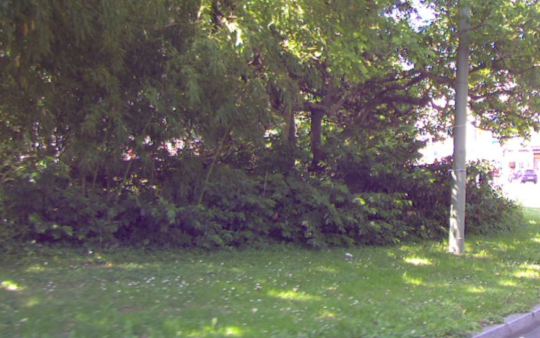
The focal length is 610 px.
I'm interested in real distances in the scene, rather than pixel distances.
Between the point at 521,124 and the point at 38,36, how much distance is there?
12632mm

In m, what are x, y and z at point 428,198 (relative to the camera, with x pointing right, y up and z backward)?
(3.05, -0.53, -11.68)

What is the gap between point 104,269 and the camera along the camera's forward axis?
6811 millimetres

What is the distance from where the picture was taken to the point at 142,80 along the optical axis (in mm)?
8865

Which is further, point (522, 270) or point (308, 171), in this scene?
point (308, 171)

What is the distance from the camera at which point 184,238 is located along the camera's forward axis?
8.88 metres

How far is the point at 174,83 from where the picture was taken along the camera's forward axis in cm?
943

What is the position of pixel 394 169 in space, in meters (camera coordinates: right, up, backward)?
(2.27, -0.01, -11.11)

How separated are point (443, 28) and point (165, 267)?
5440 mm

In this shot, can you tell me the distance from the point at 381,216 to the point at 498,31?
3.52m

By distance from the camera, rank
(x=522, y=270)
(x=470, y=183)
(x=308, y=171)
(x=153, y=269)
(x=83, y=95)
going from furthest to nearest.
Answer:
1. (x=308, y=171)
2. (x=470, y=183)
3. (x=83, y=95)
4. (x=522, y=270)
5. (x=153, y=269)

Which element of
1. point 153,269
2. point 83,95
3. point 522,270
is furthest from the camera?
point 83,95

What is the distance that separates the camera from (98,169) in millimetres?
9628

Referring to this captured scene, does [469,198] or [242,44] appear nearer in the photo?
[242,44]

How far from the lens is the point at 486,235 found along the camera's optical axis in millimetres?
11196

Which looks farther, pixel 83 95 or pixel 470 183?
pixel 470 183

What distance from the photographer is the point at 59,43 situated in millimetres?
8742

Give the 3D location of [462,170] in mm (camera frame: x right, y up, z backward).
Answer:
(3611, -32, -11448)

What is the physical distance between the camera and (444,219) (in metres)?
11.6

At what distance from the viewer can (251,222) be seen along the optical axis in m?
9.42

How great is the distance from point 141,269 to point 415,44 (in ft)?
16.2

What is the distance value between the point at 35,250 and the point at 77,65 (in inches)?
106

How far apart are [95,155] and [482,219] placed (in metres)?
7.81
